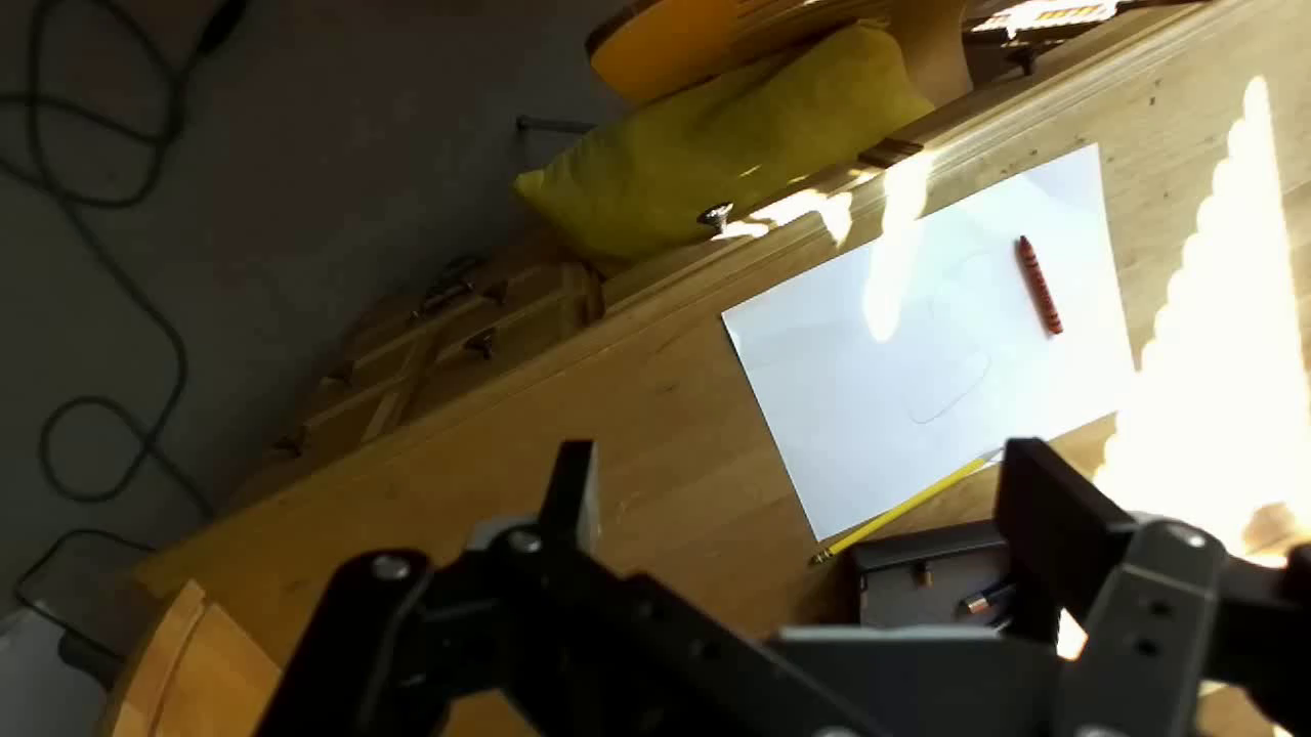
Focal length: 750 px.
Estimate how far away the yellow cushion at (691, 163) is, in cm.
73.6
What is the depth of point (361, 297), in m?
1.248
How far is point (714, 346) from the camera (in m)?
0.540
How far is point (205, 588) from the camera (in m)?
0.565
